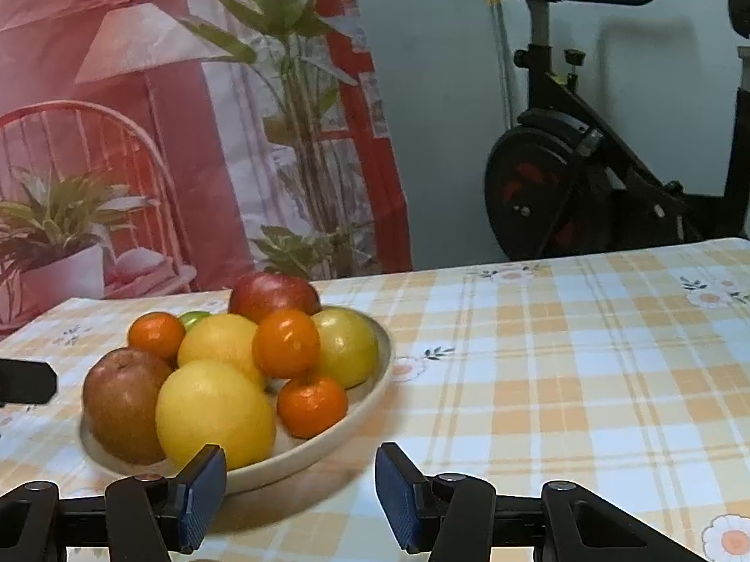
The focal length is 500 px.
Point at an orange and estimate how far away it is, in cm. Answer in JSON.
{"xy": [310, 405], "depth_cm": 24.6}
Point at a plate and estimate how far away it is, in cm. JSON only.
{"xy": [291, 453], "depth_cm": 21.1}
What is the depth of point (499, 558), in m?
0.158
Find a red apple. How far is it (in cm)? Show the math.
Position in the image: (258, 293)
Edge pixels: (230, 297), (318, 297)
Apparent span = 318 - 230 = 88 px
True span ≈ 5.9 cm
Distance from the camera = focal length * true span / apparent span = 500 * 5.9 / 88 = 33.5 cm
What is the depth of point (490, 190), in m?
1.385
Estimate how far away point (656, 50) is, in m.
0.896
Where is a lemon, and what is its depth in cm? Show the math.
Position in the image: (209, 402)
Edge pixels: (156, 411), (275, 417)
Apparent span = sqrt((275 - 156)^2 + (417 - 411)^2) = 119 px
True span ≈ 5.7 cm
Distance from the camera = focal length * true span / apparent span = 500 * 5.7 / 119 = 23.9 cm
